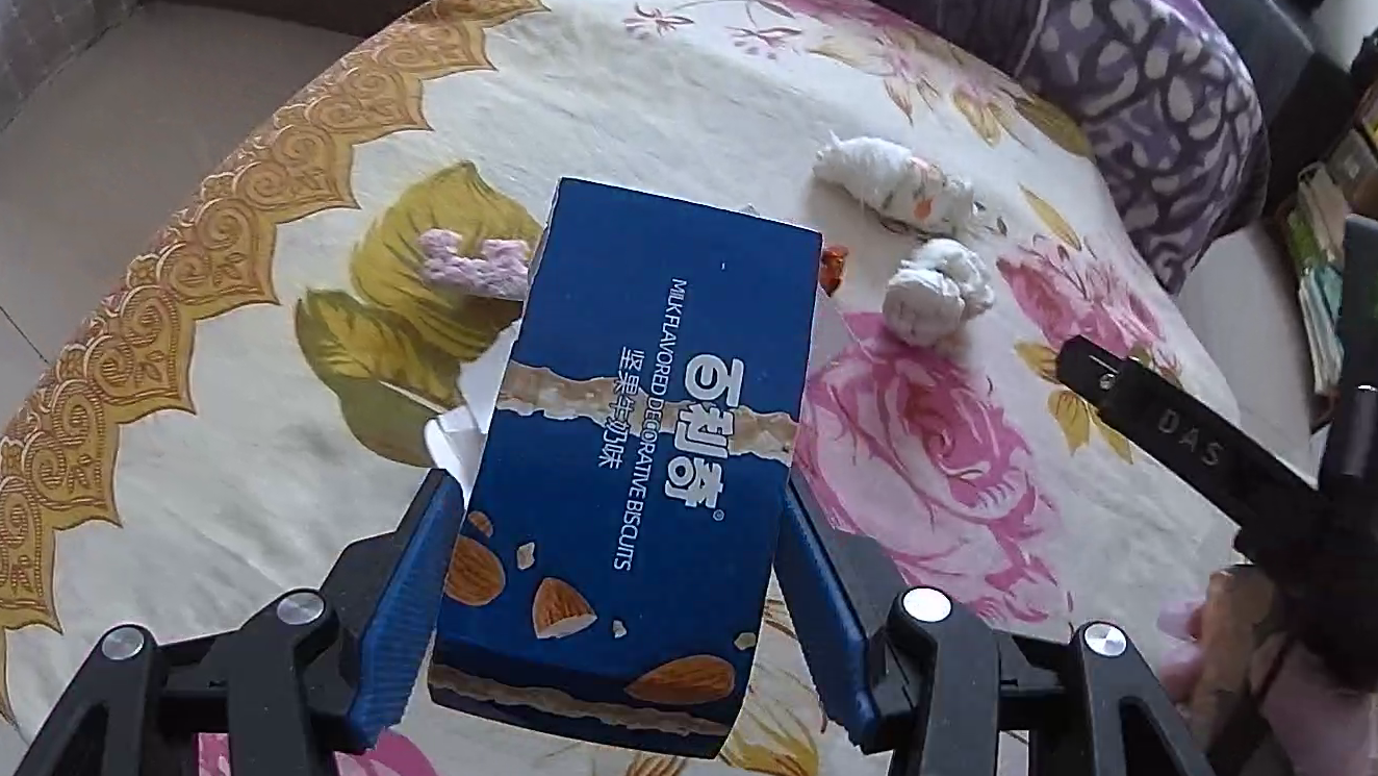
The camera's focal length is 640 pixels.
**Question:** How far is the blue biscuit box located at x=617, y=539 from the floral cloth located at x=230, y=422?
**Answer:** 201mm

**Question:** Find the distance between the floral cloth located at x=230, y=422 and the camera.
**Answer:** 229mm

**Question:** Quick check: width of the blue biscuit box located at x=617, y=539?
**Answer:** 53mm

